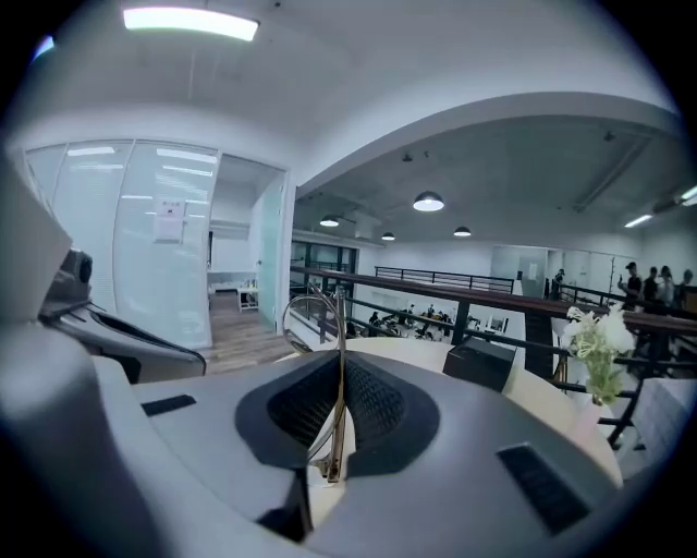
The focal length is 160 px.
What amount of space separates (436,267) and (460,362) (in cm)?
647.3

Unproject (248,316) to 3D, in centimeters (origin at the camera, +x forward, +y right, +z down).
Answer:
(279.8, -180.8, 80.6)

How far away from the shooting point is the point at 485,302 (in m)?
0.69

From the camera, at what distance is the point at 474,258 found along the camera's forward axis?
16.258ft

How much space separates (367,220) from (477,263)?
4179mm

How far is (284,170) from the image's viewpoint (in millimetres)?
1968

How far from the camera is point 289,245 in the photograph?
2.17 metres

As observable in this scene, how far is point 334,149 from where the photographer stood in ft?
5.04

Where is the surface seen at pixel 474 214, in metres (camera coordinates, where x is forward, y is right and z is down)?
(4.462, 4.299, -1.985)

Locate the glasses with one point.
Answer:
(337, 441)

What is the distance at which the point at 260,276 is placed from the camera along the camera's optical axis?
8.849 feet

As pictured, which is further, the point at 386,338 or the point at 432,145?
the point at 432,145

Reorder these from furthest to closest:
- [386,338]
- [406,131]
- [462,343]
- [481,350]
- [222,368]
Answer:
[222,368]
[406,131]
[386,338]
[462,343]
[481,350]

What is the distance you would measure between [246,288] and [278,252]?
1.71m

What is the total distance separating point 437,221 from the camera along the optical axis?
5.38m

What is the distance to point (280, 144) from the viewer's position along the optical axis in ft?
5.97

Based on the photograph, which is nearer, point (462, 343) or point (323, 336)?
point (462, 343)

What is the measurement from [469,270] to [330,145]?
598.3cm
